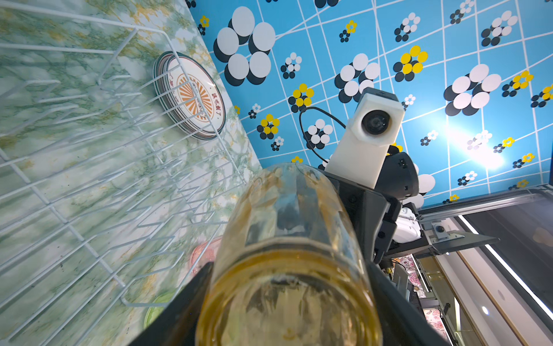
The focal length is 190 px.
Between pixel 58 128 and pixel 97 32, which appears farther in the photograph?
pixel 97 32

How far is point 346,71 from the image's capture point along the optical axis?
2.119 ft

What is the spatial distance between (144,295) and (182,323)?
1.034 ft

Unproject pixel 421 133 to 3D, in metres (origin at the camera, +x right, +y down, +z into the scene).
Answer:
(0.460, -0.087, 0.674)

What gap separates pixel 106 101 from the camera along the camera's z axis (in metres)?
0.309

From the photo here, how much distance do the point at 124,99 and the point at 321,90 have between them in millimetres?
544

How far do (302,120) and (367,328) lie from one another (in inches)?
27.35

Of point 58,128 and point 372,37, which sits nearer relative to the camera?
point 58,128

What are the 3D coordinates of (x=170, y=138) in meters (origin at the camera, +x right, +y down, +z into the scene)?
(-0.249, -0.044, 0.406)

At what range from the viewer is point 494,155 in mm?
659

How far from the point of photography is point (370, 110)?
0.512ft

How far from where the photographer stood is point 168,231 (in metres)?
0.348

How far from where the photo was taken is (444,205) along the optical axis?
2.472 ft

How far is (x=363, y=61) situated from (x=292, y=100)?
257 millimetres

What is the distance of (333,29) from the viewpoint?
0.607 m

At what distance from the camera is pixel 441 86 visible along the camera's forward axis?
2.012ft

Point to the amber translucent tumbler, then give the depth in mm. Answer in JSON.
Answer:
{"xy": [287, 239], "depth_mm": 67}

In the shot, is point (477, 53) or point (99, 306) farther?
point (477, 53)
